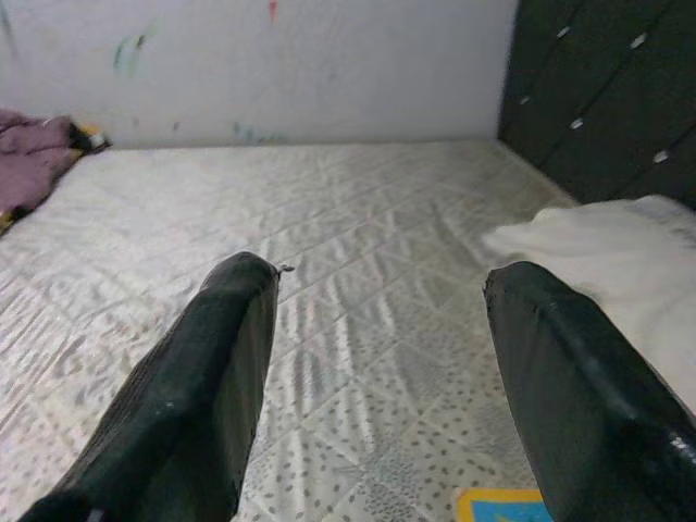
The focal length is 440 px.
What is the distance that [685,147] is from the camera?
2.395 ft

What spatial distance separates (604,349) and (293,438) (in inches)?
19.25

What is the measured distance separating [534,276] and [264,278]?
5.3 cm

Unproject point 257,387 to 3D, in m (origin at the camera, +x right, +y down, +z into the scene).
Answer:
(-0.017, 0.025, 0.084)

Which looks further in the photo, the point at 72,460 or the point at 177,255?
the point at 177,255

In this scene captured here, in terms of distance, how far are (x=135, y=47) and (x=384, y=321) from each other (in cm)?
112.0

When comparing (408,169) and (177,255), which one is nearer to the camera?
(177,255)

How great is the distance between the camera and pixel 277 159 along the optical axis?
4.220 feet

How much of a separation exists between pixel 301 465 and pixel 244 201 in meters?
0.692

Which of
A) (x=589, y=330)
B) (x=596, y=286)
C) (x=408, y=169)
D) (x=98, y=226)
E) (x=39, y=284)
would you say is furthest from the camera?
(x=408, y=169)

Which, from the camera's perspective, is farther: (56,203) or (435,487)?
(56,203)

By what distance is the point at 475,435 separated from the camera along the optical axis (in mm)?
507

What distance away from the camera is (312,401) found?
54.6 centimetres

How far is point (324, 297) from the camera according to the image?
726 millimetres

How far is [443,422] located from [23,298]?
27.36 inches

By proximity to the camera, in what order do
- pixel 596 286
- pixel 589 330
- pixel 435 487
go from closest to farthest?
1. pixel 589 330
2. pixel 435 487
3. pixel 596 286

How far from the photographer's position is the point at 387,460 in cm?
48.0

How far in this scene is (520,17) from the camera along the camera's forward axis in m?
1.225

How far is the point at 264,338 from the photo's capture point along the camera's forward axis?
0.088 metres

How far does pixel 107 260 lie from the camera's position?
0.828m

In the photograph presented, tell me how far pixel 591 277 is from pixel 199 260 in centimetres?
64.0

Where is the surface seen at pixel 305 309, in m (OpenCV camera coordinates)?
(-0.065, 0.085, 0.699)

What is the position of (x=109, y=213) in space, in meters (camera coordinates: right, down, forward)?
(-0.535, -0.094, 0.998)
